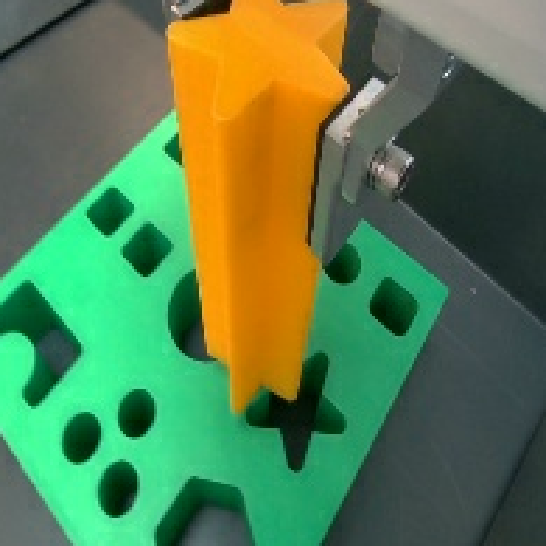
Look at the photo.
Who's closer to the camera, the spot at (102,281) or the spot at (513,273)?
The spot at (102,281).
Who's closer to the camera, the spot at (102,298) or the spot at (396,119)?
The spot at (396,119).
Who's closer to the camera, the spot at (533,57) or the spot at (21,379)?
The spot at (533,57).
